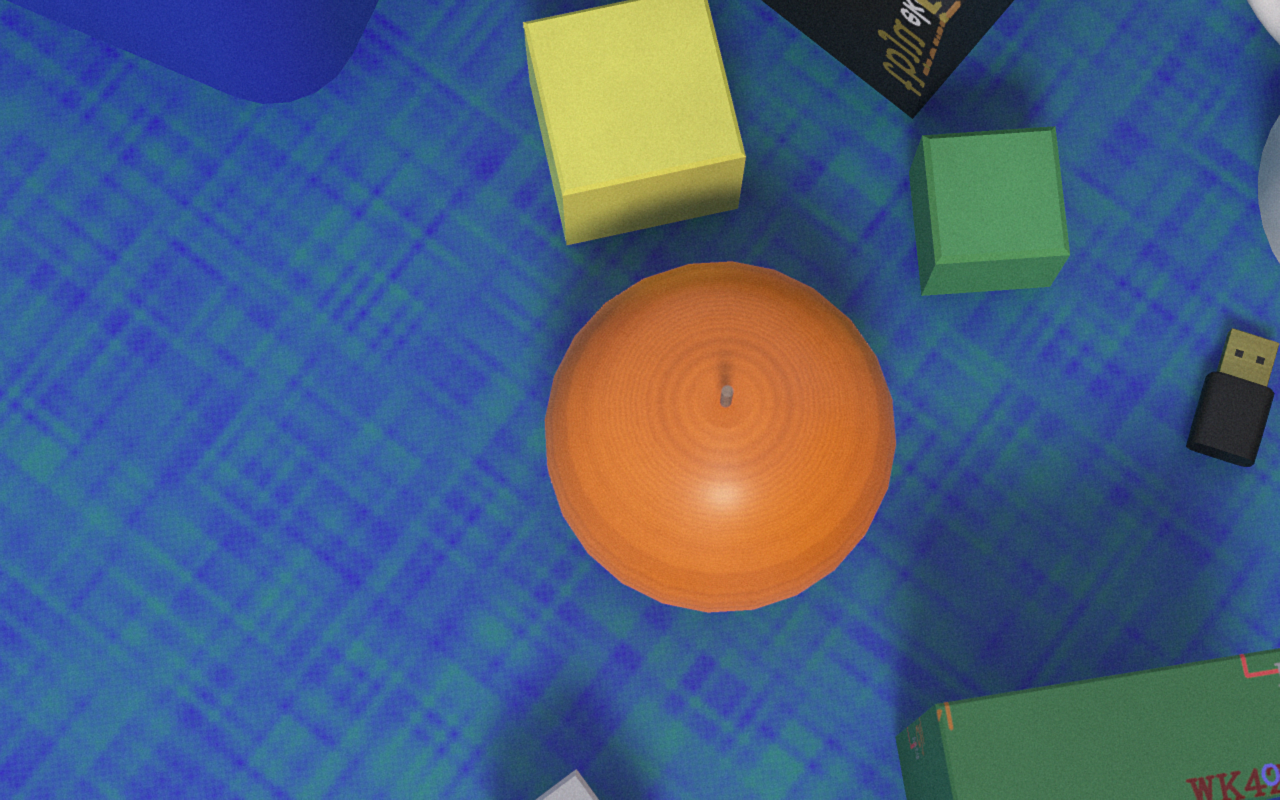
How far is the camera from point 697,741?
0.59 meters

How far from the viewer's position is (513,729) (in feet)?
1.94

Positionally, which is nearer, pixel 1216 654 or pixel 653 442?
pixel 653 442

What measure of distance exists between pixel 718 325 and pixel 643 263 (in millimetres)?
79

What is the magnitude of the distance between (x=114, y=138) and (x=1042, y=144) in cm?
22.6

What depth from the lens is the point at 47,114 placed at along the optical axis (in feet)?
2.05

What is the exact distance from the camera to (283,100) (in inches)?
24.56

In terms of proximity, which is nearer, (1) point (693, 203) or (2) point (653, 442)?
(2) point (653, 442)

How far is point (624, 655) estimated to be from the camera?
0.60 metres

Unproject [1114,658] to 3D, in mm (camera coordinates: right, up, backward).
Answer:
(112, -61, -597)

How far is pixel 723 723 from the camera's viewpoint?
593 mm

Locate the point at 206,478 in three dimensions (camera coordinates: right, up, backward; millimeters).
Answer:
(-104, -19, -605)

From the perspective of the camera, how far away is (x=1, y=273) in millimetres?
616

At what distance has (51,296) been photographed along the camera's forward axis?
0.61 m

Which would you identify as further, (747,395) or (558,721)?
(558,721)

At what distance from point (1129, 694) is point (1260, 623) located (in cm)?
9.7

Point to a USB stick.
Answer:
[1235,401]

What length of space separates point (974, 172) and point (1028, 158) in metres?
0.01
